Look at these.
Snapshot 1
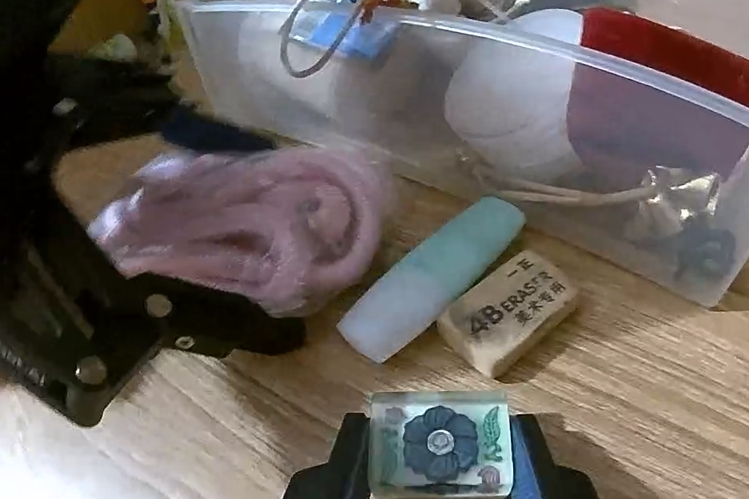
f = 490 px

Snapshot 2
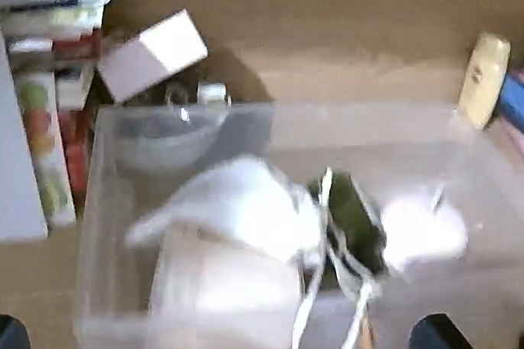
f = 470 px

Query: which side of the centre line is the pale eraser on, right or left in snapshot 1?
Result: right
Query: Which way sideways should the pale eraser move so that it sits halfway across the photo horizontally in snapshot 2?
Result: right
